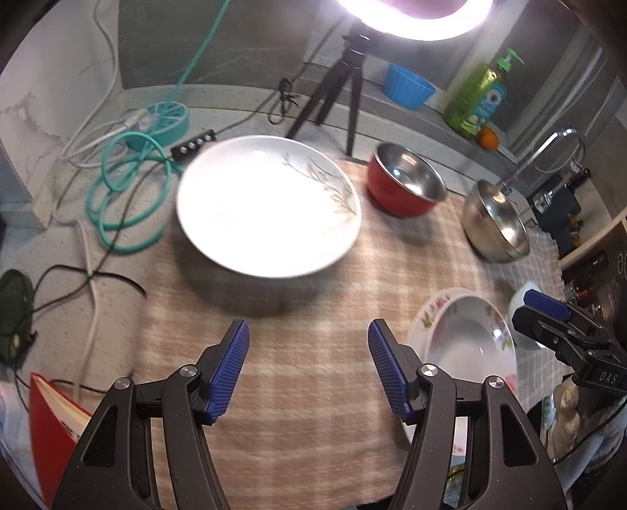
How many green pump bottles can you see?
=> Just one
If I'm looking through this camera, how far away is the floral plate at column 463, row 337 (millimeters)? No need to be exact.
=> 231 millimeters
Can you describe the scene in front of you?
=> A brown checked cloth covers much of a work surface, with a large white dish, metal bowls and flower-patterned dishes on it. Cables, some of them teal, are tangled on the left, while a bright ring light on a stand, a small blue container and a green bottle sit at the back. Black gripper fingers with blue pads reach in from the bottom.
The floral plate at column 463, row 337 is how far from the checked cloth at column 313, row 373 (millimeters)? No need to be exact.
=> 183 millimeters
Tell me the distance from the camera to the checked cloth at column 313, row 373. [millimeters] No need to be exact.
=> 186 millimeters
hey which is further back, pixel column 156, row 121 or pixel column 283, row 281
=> Pixel column 156, row 121
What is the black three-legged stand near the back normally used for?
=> Holding up a light or camera
